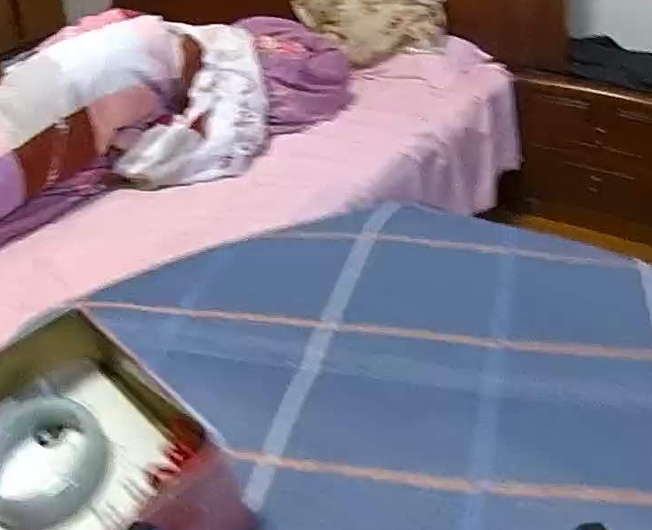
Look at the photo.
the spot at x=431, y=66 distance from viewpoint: 1.472 m
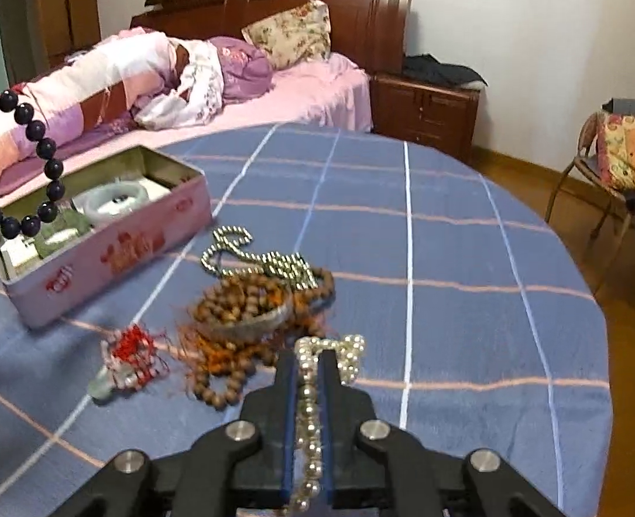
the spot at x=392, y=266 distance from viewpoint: 0.276 m
